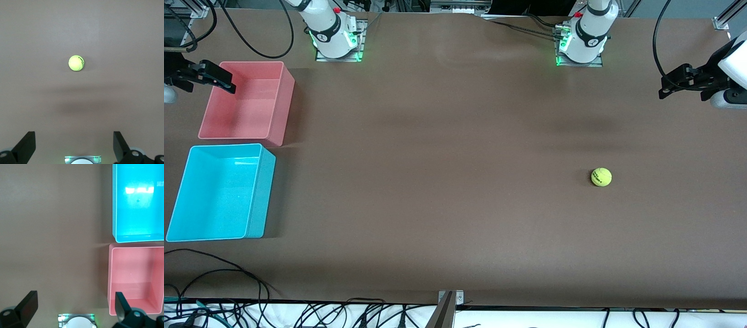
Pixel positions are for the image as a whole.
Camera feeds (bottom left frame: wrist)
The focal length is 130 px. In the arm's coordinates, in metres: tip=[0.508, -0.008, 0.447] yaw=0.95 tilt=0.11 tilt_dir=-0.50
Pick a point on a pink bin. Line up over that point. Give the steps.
Pink bin: at (110, 280)
Going straight down, the gripper lands at: (81, 237)
Error right in the image ≈ 0.121 m
Error up in the image ≈ -0.171 m
Image right, in the arm's axes = (cos(yaw), sin(yaw)) = (cos(0.95), sin(0.95)) = (0.582, 0.813)
Image up, in the arm's axes = (-sin(yaw), cos(yaw)) = (-0.813, 0.582)
Move = error right × image right + error up × image up = 0.121 × (0.582, 0.813) + (-0.171) × (-0.813, 0.582) = (0.209, -0.001) m
New position = tip + move = (0.508, -0.008) + (0.209, -0.001) = (0.717, -0.009) m
Length of the move = √(0.209² + (-0.001)²) = 0.209 m
Lined up to begin with (within 0.02 m)? 0.209 ≥ 0.02, so no
